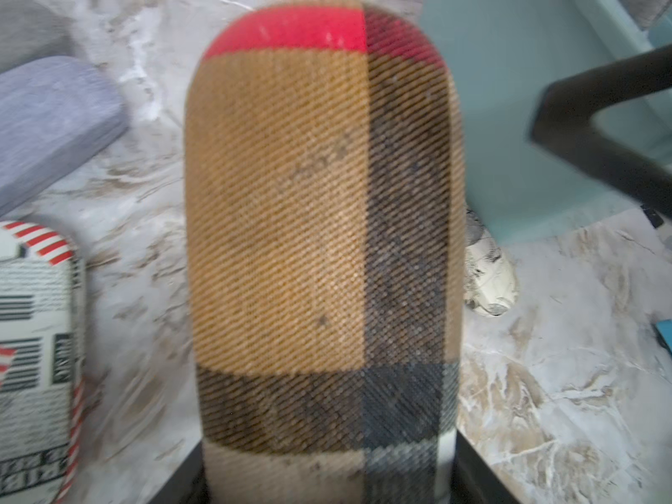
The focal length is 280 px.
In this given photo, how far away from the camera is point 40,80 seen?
0.201m

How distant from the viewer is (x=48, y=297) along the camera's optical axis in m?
0.165

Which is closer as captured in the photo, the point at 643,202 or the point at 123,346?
the point at 643,202

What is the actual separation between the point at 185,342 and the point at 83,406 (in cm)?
6.5

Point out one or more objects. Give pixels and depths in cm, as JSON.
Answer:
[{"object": "plaid case", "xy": [323, 219], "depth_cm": 5.5}, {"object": "newspaper-print case", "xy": [4, 349], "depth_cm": 14.7}]

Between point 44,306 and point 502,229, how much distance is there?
35.8 cm

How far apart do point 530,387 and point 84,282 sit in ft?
1.253

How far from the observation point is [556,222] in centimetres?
26.5

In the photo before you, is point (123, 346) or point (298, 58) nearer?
point (298, 58)

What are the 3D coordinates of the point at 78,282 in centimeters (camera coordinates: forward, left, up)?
(18.1, 17.0, -1.9)

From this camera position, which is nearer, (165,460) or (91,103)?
(165,460)

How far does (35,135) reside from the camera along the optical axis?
194 millimetres

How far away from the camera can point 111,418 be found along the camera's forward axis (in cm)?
17.2

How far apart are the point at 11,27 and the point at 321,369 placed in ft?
1.110

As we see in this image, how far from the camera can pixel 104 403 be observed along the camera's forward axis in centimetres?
17.4

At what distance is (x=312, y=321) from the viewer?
0.182ft

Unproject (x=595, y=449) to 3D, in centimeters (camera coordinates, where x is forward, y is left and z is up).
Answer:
(26.8, -24.6, -17.5)

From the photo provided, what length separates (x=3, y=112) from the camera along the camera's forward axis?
0.618 feet
